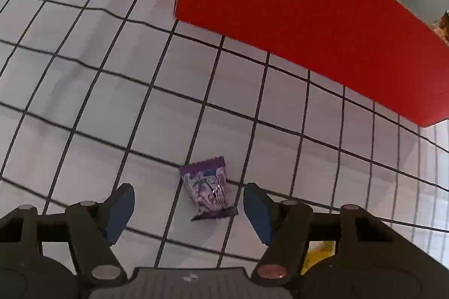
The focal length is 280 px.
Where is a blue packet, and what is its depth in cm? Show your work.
Position in the image: (203, 179)
Endpoints: (201, 161), (215, 218)
Size in pixels = sqrt((215 - 201)^2 + (218 - 161)^2) = 59 px
True size: about 3.7 cm
Depth = focal length * true size / size in pixels = 280 * 3.7 / 59 = 17.6 cm
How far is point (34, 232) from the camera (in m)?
0.071
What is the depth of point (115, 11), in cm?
20.4
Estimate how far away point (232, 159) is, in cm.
18.4
